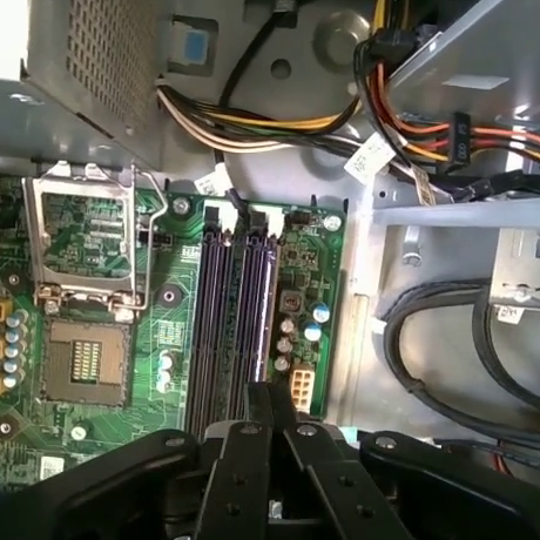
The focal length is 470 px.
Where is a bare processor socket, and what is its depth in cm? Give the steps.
Pixel: (87, 358)
Edge pixels: (45, 358), (128, 366)
Apparent span = √((128 − 45)² + (366 − 358)²) = 83 px
True span ≈ 4.0 cm
Depth = focal length × true span / apparent span = 470 × 4.0 / 83 = 22.7 cm
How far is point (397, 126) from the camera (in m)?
0.187
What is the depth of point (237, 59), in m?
0.220
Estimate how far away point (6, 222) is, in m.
0.215
